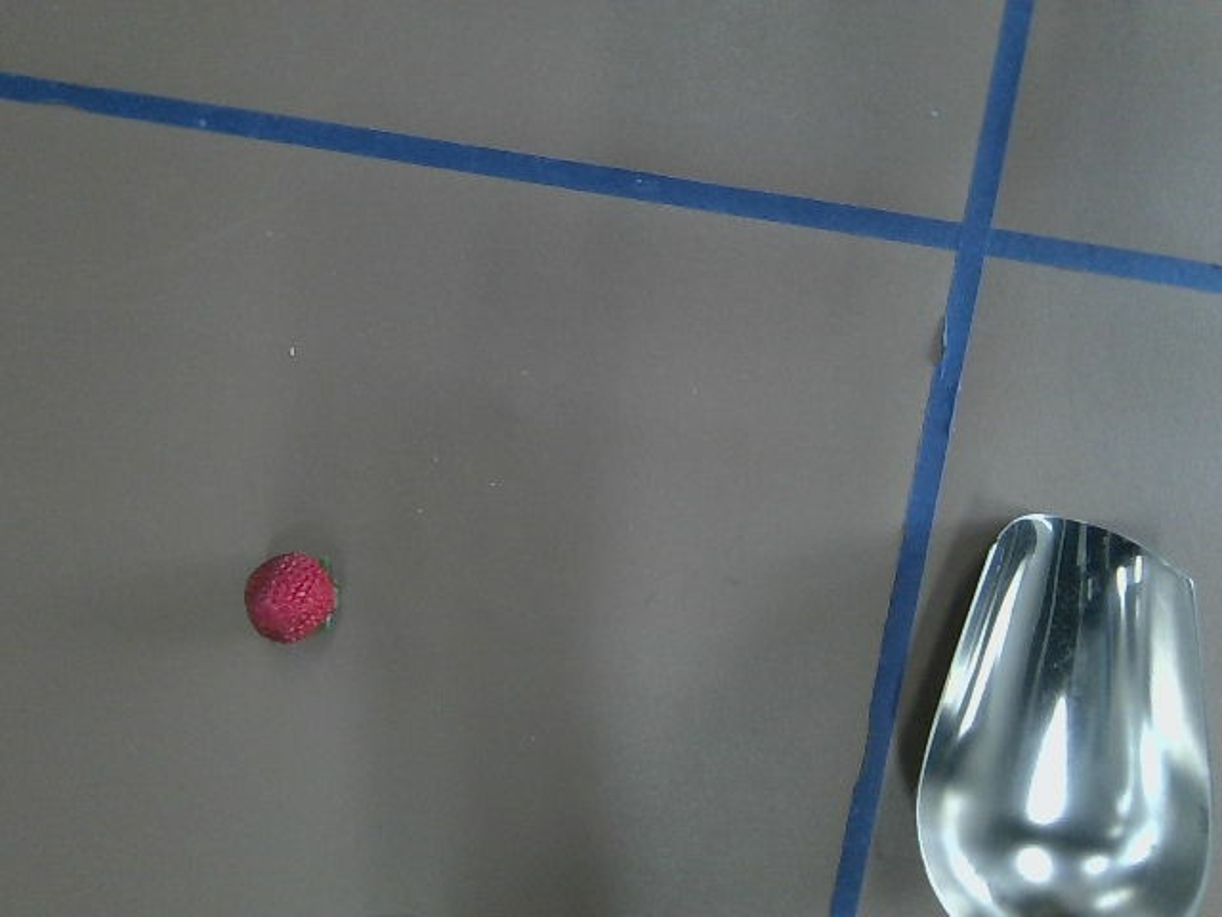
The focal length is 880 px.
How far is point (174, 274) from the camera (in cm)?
32.9
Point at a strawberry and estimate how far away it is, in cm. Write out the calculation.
Location: (293, 600)
Edges: (291, 553), (291, 642)
Apparent span = 642 − 553 = 89 px
Physical span ≈ 3.2 cm
Depth = focal length × physical span / apparent span = 880 × 3.2 / 89 = 31.6 cm
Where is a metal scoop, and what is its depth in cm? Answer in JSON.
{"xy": [1058, 746], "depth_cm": 31.0}
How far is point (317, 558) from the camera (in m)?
0.33
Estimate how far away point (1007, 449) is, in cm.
32.0
